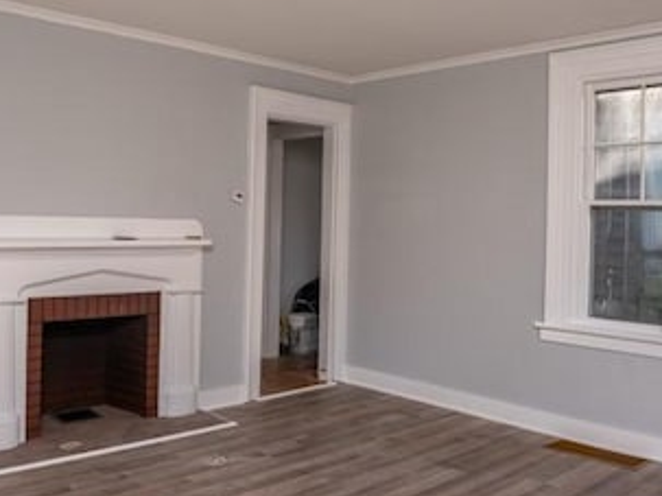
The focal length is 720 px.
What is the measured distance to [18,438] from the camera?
4166 millimetres

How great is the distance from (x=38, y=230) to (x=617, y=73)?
366 centimetres

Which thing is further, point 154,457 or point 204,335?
point 204,335

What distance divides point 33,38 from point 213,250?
1.83 meters

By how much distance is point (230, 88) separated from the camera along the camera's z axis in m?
5.16

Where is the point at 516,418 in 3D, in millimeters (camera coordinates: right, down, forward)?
(1252, 1148, 4944)

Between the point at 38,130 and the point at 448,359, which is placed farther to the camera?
the point at 448,359

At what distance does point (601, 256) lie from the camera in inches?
185

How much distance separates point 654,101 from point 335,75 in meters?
2.46

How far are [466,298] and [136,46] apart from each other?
2.88 meters

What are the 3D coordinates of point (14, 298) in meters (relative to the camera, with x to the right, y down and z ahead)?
(-1.82, 0.28, 4.09)

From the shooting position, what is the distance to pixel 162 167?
191 inches

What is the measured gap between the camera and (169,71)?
4828mm

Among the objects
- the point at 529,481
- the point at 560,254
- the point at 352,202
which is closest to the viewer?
the point at 529,481

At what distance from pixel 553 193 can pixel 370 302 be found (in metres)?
1.81

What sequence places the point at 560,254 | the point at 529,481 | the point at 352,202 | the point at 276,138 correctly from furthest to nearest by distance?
the point at 276,138 → the point at 352,202 → the point at 560,254 → the point at 529,481

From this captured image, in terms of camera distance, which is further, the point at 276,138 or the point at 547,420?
the point at 276,138

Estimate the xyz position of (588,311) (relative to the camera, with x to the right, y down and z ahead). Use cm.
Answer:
(167, 41, 474)

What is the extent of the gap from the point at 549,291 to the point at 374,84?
87.7 inches

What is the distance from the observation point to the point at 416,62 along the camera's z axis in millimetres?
5367

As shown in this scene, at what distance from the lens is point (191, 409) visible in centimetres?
491

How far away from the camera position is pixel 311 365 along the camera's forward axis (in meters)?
6.67

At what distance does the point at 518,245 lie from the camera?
4.94 meters
